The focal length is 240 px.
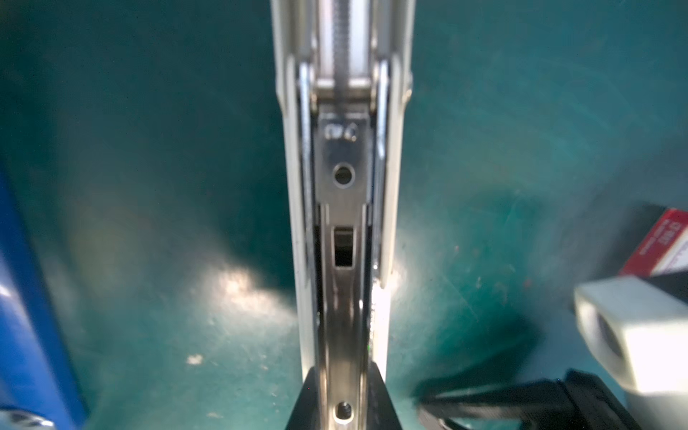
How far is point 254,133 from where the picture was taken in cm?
7.6

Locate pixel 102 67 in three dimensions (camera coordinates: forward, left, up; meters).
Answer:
(0.063, 0.062, 0.039)

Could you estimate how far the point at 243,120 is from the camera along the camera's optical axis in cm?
7.3

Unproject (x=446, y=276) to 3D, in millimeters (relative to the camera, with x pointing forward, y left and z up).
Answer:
(117, -52, -22)

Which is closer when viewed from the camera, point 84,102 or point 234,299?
point 84,102

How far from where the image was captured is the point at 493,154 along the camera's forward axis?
94 millimetres

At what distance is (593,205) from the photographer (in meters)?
0.12

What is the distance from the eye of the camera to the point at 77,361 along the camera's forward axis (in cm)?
9.7

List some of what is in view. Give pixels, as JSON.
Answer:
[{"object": "open stapler", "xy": [344, 186]}]

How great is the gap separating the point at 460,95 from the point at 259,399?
159 mm

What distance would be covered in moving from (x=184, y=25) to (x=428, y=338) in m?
0.16

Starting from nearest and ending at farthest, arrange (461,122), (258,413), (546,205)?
(461,122)
(546,205)
(258,413)

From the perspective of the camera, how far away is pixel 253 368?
0.386ft

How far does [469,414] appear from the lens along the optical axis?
0.14 metres

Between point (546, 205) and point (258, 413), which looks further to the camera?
point (258, 413)

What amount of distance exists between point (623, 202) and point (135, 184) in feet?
0.68

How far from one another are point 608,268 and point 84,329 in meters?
0.26

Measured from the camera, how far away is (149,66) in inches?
2.53
